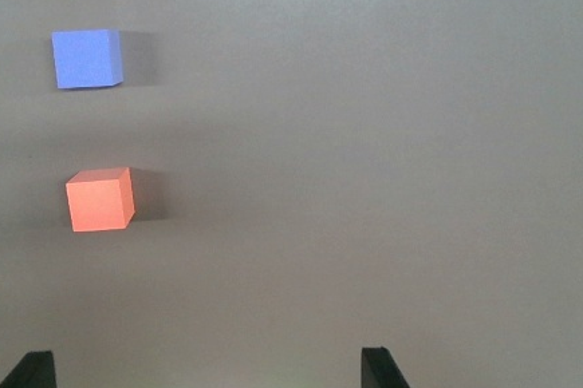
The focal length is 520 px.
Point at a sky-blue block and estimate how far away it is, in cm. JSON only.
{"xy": [86, 54], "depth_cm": 55.1}
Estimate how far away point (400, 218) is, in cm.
66.7
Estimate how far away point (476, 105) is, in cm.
63.0
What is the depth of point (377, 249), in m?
0.678
